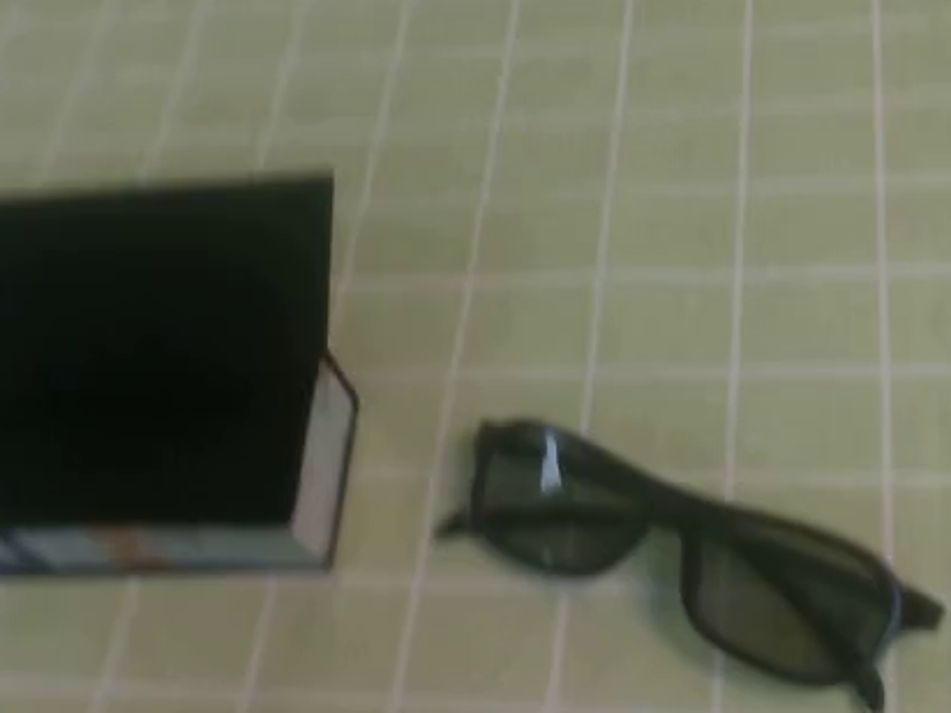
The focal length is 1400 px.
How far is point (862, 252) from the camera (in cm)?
49.2
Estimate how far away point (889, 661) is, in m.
0.411
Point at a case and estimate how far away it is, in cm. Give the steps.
Pixel: (98, 372)
Opposite edges: (83, 192), (91, 573)
Size in pixels = sqrt((91 - 83)**2 + (573 - 192)**2) = 381 px
True size ~ 12.9 cm
Distance from the camera = focal length * true size / size in pixels = 1400 * 12.9 / 381 = 47.4 cm
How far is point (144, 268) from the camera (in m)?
0.467
